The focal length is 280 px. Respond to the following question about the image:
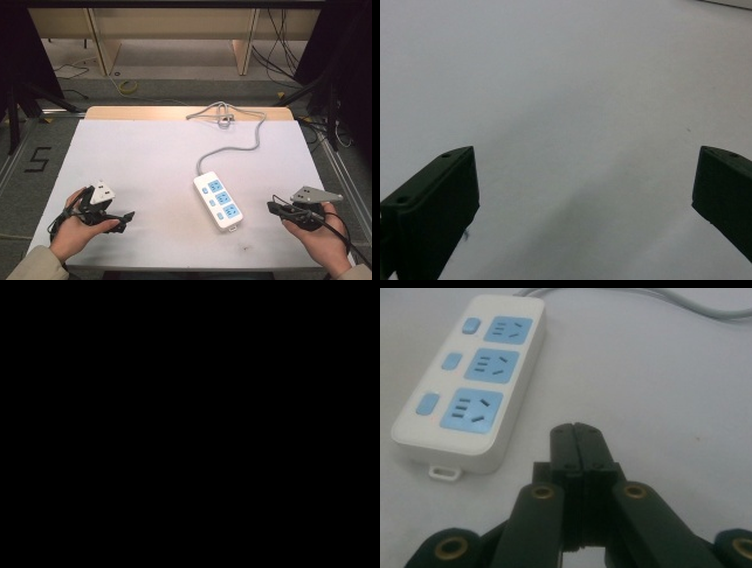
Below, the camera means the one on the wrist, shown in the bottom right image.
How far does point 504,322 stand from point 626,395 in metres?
0.119

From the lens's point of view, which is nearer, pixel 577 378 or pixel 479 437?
pixel 479 437

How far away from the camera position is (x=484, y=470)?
18.1 centimetres

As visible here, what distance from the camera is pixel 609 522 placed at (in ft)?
0.254

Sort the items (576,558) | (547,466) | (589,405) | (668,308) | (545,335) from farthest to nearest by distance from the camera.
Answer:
(668,308) > (545,335) > (589,405) > (576,558) > (547,466)

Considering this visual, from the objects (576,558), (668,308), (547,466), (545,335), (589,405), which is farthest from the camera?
(668,308)

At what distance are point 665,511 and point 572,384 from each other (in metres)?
0.178

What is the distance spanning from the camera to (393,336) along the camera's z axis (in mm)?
271

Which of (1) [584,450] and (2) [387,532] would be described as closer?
(1) [584,450]

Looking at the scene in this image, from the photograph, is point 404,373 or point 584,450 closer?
point 584,450

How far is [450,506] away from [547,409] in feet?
0.324

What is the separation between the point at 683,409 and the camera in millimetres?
221

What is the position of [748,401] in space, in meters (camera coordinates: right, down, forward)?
(0.141, -0.020, 0.225)

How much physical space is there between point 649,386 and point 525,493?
0.187 metres

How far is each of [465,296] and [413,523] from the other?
0.251 m

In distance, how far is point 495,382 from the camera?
19.5 centimetres

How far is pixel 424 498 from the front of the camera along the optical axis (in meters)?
0.178

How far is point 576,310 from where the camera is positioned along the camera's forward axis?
0.955 feet

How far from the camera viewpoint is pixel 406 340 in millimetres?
267

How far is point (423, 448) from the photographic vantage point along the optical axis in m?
0.169

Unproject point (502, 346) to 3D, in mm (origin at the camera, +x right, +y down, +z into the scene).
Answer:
(-50, -64, 216)

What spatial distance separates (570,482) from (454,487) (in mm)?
129

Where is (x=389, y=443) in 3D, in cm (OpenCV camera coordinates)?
(-13.2, 1.2, 20.1)
